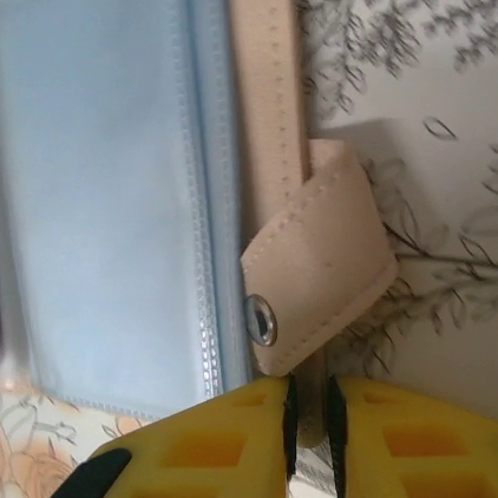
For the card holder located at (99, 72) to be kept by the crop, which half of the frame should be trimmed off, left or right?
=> right
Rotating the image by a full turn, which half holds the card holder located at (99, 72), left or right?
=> left
